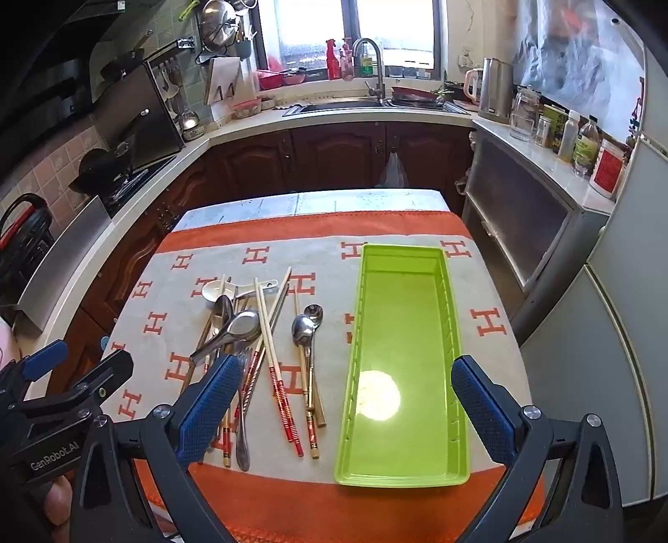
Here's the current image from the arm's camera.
depth reading for point (485, 370):
26.9 cm
farther one between point (213, 400) and point (452, 303):
point (452, 303)
camera-to-point (216, 443) distance:
23.0 cm
